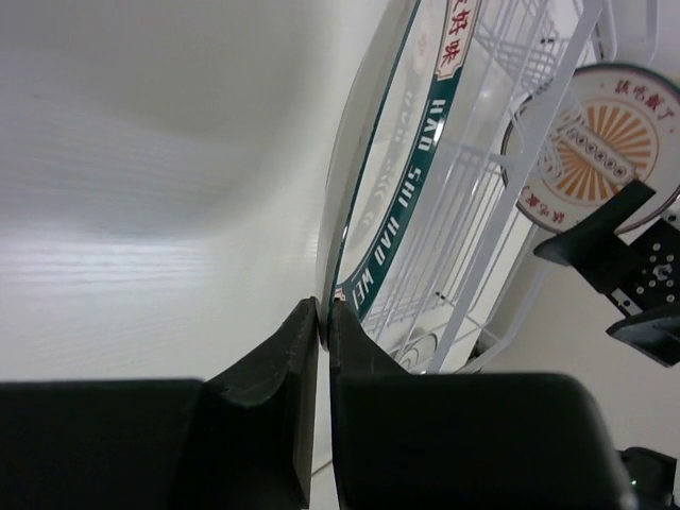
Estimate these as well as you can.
**Question:** The surface at (421, 289) vs the surface at (163, 270): is the first one nearer the camera?
**Answer:** no

**Question:** If I'm looking through this camera, how far away is the surface at (132, 49)?
**Answer:** 6.7 in

**Question:** Give me the range from the camera to the surface at (481, 427).
**Answer:** 1.2 in

**Question:** Please determine whether the surface at (423, 368) is closer to the camera than the surface at (121, 204).
**Answer:** no

**Question:** For this image, determine the depth of the surface at (141, 171).
**Answer:** 7.7 in

